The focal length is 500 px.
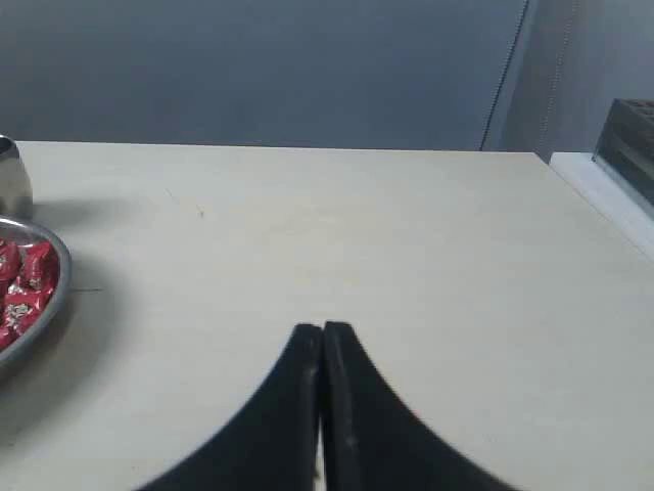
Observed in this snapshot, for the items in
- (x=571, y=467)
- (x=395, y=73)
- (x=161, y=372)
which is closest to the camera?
(x=571, y=467)

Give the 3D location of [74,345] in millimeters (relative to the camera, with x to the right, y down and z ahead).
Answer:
(-179, 87, 362)

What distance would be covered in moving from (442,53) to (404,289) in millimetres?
600

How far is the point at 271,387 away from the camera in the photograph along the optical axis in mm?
86

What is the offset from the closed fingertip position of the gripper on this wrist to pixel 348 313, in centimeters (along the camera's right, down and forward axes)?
(2.0, 4.1, 28.8)

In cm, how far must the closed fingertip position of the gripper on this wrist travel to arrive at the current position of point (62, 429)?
26.0

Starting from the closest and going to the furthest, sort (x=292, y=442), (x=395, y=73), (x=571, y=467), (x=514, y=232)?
(x=292, y=442) → (x=571, y=467) → (x=514, y=232) → (x=395, y=73)

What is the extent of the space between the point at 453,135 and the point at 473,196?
1.402ft

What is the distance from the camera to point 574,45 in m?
0.86

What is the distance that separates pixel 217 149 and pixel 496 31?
55.1 cm

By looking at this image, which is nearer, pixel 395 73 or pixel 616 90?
pixel 616 90

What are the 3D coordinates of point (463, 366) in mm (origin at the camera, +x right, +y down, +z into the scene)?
(100, 104, 369)

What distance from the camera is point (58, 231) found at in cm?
47.9

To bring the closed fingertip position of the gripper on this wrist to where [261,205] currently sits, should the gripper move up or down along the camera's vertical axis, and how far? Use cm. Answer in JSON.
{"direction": "up", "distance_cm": 5.2}

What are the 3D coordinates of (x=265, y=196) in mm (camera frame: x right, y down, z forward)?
(-67, -30, 560)

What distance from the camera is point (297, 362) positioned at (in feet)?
0.31

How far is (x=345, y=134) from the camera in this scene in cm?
96.1

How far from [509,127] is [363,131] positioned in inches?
11.44

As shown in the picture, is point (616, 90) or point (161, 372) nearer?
point (161, 372)

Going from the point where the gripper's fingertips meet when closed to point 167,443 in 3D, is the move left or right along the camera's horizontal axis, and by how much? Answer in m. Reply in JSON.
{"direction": "left", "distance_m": 0.094}

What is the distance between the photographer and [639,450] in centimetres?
31.8

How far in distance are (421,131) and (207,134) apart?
40.5cm

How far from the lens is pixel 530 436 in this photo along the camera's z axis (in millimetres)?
323

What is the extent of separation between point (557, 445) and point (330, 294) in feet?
0.64

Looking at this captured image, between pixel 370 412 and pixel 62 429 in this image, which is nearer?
pixel 370 412

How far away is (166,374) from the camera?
1.133 feet

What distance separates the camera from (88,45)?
2.703 feet
